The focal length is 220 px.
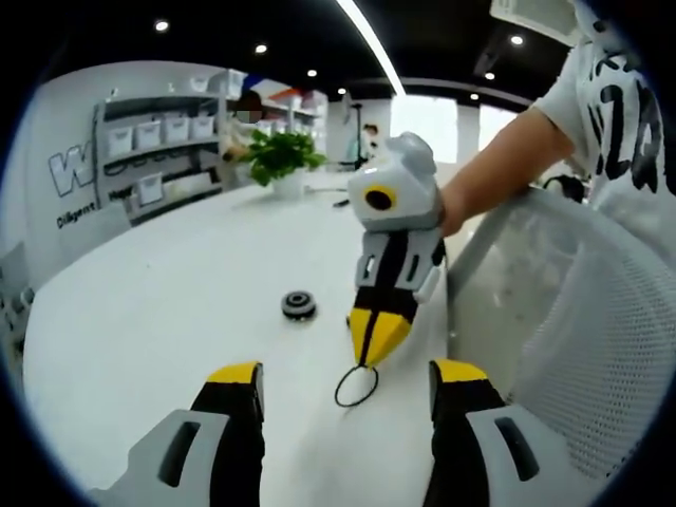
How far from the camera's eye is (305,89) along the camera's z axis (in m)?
3.629

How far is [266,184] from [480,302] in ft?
2.756

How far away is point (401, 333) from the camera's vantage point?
16.3cm

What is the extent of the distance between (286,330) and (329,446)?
142 mm

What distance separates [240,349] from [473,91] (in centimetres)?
554.2

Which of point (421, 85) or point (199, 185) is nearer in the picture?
point (199, 185)

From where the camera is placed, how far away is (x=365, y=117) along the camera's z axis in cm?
453.5

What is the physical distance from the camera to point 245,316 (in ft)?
0.849

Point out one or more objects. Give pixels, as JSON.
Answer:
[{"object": "black rubber ring", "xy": [341, 388]}]

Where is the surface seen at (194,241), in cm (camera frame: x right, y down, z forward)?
(-38.7, -4.8, 49.0)

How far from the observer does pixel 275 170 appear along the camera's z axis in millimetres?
798

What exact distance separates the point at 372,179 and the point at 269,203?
744 millimetres

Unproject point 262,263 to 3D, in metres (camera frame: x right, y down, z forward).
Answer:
(-0.146, 0.007, 0.384)

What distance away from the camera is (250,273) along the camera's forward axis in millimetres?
356

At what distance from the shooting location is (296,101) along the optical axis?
3.174 m

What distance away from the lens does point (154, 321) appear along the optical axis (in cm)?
22.7

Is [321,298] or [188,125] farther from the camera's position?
[188,125]

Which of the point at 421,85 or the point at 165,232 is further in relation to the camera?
the point at 421,85
